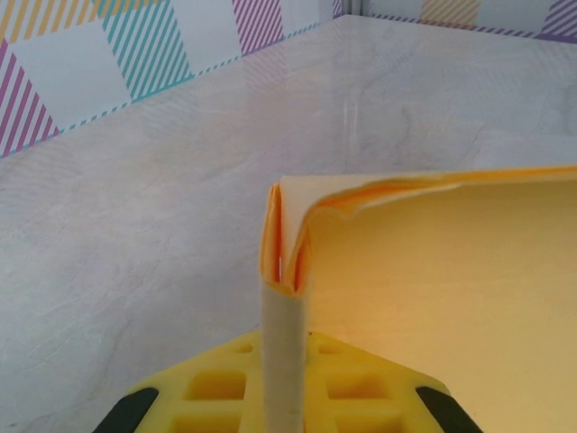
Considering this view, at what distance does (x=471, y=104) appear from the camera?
0.316 m

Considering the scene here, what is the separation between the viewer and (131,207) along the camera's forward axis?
25.2 cm

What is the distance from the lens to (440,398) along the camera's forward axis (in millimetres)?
59

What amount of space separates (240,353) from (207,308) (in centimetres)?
11.2

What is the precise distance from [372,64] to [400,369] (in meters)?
0.405

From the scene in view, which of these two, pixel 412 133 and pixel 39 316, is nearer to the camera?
pixel 39 316

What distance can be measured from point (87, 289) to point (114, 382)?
0.211 ft

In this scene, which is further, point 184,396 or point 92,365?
point 92,365

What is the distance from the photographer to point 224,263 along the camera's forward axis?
20.5 cm

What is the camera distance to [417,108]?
0.320 m

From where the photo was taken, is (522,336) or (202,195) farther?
(202,195)

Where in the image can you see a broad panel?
(451,280)

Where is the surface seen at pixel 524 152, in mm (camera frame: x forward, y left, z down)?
(256, -176, -47)

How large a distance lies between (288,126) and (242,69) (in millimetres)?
161

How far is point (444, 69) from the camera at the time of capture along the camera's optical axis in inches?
14.95

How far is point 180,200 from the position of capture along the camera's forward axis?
252mm

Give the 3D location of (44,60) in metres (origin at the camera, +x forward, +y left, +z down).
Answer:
(0.342, 0.233, -0.153)

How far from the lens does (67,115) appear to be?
37.5cm
